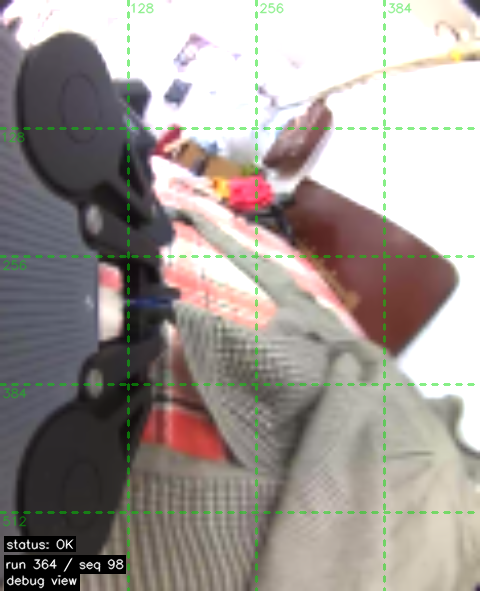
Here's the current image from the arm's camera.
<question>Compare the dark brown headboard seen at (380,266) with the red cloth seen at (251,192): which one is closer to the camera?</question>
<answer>Comparing the dark brown headboard seen at (380,266) and the red cloth seen at (251,192), the smaller distance from the camera belongs to the dark brown headboard.</answer>
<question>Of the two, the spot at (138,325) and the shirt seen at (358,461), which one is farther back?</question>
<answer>Seen from the camera, of the spot at (138,325) and the shirt seen at (358,461) the further one is the shirt seen at (358,461).</answer>
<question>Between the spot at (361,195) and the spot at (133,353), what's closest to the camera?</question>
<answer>In this photo, of the spot at (361,195) and the spot at (133,353), the one closer to the camera is the spot at (133,353).</answer>
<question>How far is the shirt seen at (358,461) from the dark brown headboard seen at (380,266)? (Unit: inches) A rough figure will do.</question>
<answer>The vector from the shirt seen at (358,461) to the dark brown headboard seen at (380,266) has a length of 20 inches.</answer>
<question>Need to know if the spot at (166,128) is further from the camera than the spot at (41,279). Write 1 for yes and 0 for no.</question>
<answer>1</answer>
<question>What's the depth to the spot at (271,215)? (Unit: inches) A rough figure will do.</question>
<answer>From the viewpoint of this photo, the spot at (271,215) is 35 inches away.</answer>
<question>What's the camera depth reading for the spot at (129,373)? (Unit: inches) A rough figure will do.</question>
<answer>The spot at (129,373) lies at roughly 3 inches from the camera.</answer>
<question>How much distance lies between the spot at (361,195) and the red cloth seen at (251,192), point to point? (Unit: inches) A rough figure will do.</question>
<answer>distance from the spot at (361,195) to the red cloth seen at (251,192) is roughly 15 inches</answer>
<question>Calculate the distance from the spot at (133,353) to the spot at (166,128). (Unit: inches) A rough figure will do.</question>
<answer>The actual distance between the spot at (133,353) and the spot at (166,128) is close to 104 inches.</answer>
